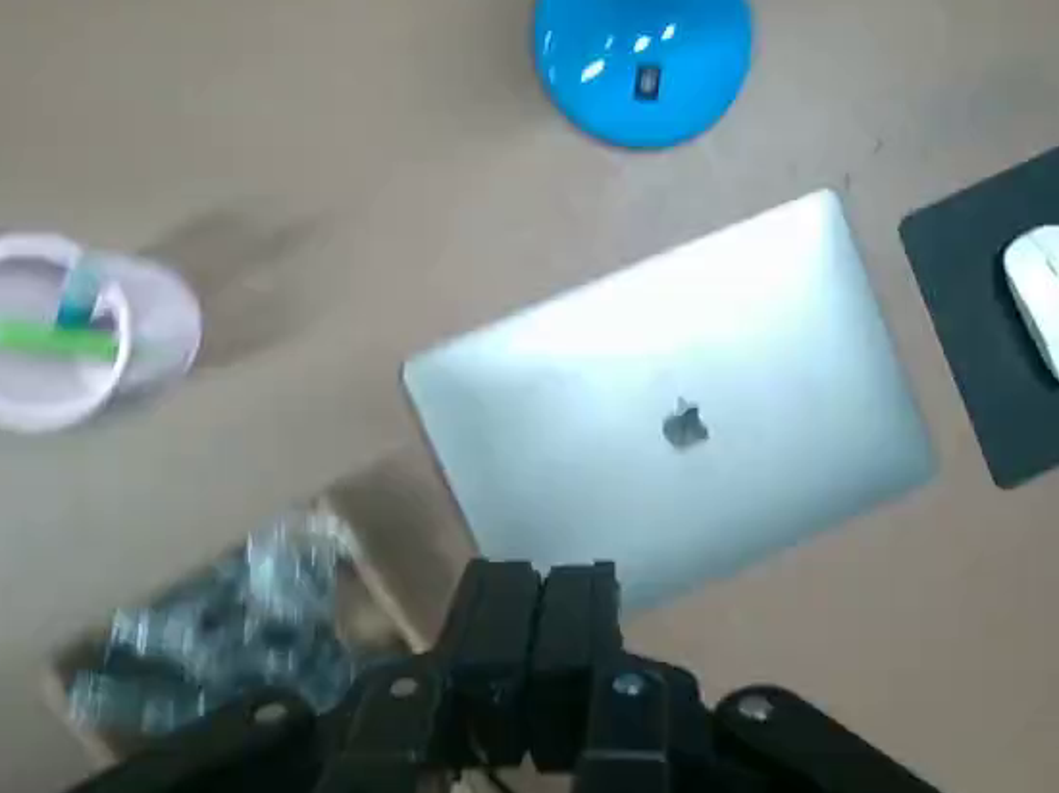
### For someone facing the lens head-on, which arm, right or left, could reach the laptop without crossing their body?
left

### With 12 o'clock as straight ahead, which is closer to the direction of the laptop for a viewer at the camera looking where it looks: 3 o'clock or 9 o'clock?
3 o'clock

